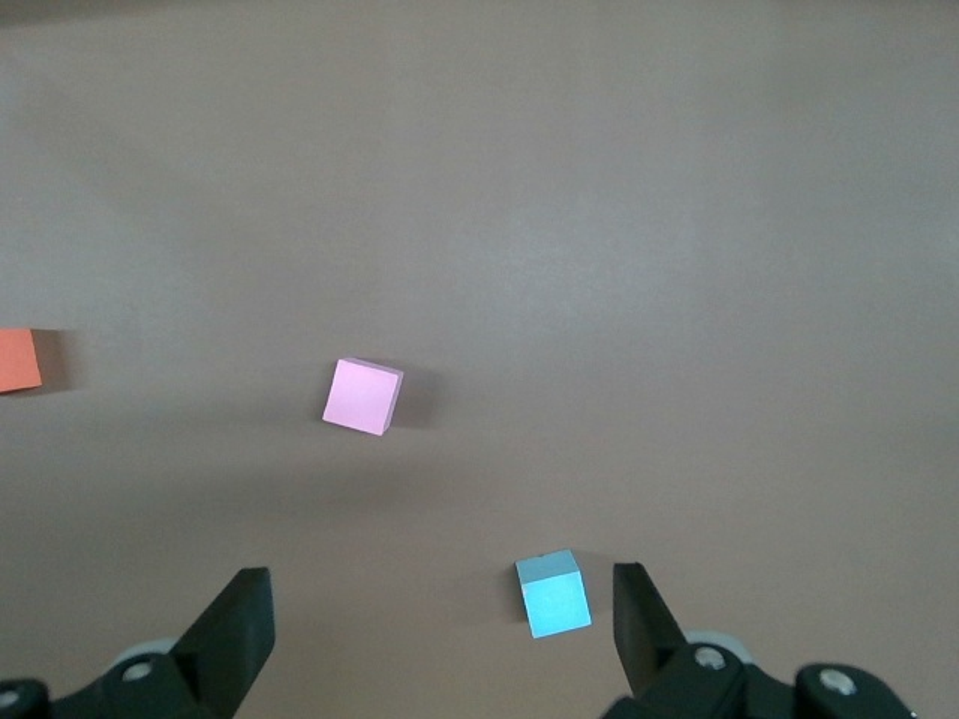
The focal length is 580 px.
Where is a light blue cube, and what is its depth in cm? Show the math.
Pixel: (550, 580)
Opposite edges: (544, 554), (562, 631)
Span in the image = √((562 - 544)² + (631 - 554)²) = 79 px
Physical span ≈ 7.9 cm
Distance from the camera = focal length × physical span / span in the image = 580 × 7.9 / 79 = 58.0 cm
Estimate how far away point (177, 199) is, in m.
0.601
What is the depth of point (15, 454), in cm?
61.7
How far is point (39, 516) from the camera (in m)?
0.622
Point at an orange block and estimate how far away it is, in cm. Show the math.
Pixel: (18, 355)
Opposite edges: (20, 328), (20, 388)
Span in the image = 388 - 328 = 60 px
Physical span ≈ 6.2 cm
Distance from the camera = focal length × physical span / span in the image = 580 × 6.2 / 60 = 59.9 cm
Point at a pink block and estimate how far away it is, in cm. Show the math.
Pixel: (364, 393)
Opposite edges: (354, 429), (371, 364)
Span in the image = √((371 - 354)² + (429 - 364)²) = 67 px
Physical span ≈ 6.5 cm
Distance from the camera = focal length × physical span / span in the image = 580 × 6.5 / 67 = 56.3 cm
